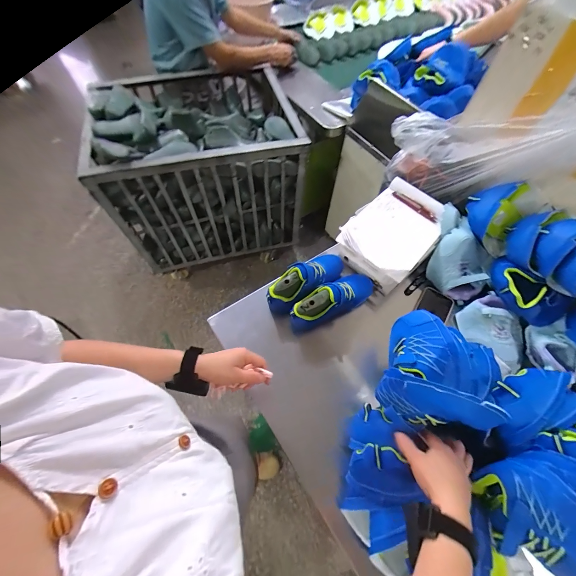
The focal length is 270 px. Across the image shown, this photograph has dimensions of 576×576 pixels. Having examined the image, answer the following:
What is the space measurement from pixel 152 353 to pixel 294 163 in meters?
0.913

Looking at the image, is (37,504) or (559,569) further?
(559,569)

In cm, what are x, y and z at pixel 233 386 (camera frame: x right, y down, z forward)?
(-9.0, 16.3, 44.3)

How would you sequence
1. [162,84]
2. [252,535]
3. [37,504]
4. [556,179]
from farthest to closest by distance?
[162,84]
[252,535]
[556,179]
[37,504]

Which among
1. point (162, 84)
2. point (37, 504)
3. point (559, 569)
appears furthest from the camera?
point (162, 84)

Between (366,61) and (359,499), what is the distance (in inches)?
77.18

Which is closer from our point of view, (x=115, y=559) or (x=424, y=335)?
(x=115, y=559)

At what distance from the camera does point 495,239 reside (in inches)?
27.15

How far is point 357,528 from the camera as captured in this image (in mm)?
472

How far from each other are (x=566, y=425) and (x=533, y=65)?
0.697 meters

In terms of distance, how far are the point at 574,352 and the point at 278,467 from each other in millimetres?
1084

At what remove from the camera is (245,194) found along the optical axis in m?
1.167

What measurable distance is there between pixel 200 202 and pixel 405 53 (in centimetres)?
129.7

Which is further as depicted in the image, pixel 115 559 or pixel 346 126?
pixel 346 126

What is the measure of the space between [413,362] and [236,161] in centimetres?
90.7

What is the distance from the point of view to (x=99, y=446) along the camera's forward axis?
0.690ft

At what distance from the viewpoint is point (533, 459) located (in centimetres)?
42.3

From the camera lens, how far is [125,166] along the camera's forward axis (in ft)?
3.109

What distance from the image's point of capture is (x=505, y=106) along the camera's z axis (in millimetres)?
621

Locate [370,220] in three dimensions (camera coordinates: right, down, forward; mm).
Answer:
(221, -182, 718)

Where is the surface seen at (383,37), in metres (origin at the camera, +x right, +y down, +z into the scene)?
(0.542, -1.415, 1.513)

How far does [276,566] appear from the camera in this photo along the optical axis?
1022 mm

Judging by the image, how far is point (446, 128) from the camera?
2.244ft
